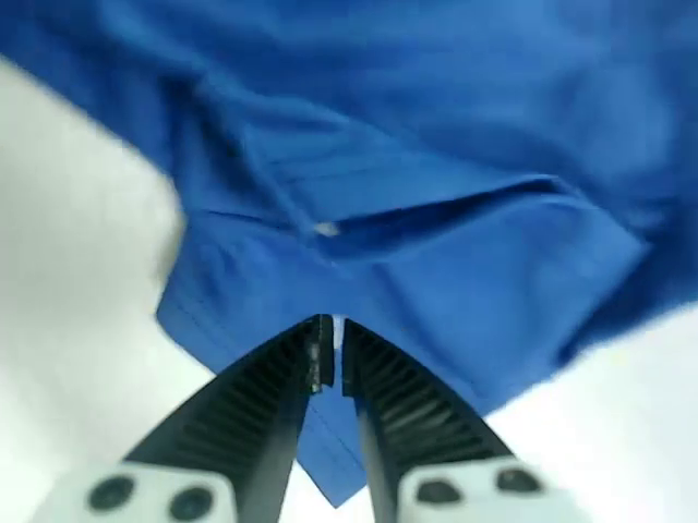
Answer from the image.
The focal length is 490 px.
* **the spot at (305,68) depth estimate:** 14 cm
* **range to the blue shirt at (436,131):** 15 cm
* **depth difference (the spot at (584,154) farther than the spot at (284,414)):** 5 cm
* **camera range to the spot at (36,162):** 15 cm
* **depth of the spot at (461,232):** 16 cm
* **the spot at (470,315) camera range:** 17 cm
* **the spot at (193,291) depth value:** 17 cm
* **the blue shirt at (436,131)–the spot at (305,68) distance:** 4 cm
